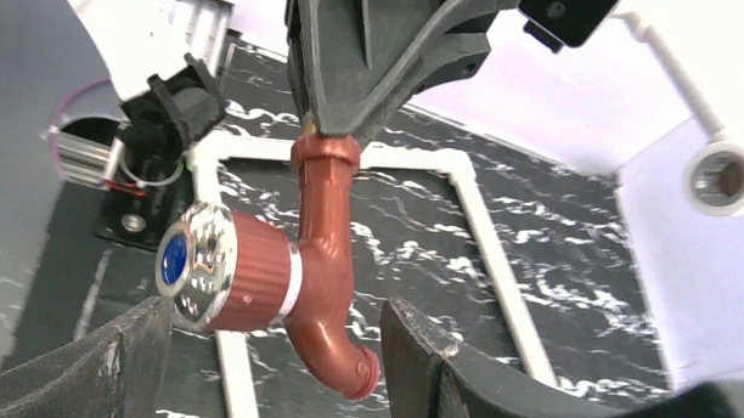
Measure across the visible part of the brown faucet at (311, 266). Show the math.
Physical span ≈ 7.8 cm
Opposite edges: (294, 347), (341, 137)
Apparent span = √((341 − 294)² + (347 − 137)²) = 215 px
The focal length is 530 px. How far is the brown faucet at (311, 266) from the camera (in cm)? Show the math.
Depth = focal length × physical span ÷ apparent span = 530 × 7.8 ÷ 215 = 19.2 cm
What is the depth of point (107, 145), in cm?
57.4
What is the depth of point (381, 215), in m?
0.680
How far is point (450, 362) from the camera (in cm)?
9.4
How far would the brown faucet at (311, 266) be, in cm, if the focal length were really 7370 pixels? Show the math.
Depth = focal length × physical span ÷ apparent span = 7370 × 7.8 ÷ 215 = 267.4 cm
